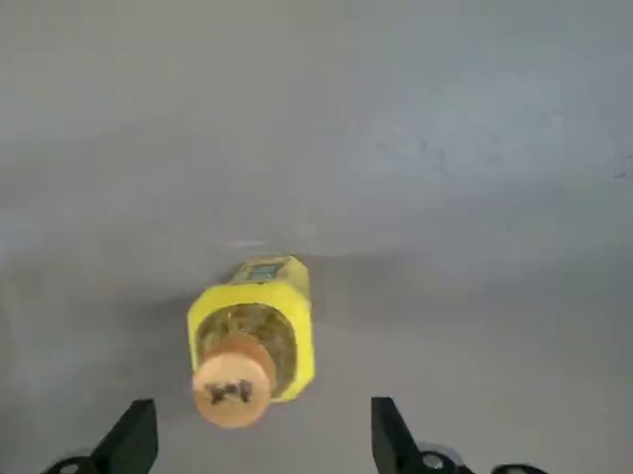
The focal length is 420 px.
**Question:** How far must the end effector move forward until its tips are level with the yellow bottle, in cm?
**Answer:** 2.9

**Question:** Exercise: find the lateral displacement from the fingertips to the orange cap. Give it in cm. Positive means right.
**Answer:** -1.1

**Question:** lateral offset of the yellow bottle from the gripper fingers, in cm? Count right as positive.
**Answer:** -0.9

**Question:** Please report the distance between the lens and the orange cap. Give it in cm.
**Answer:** 15.1

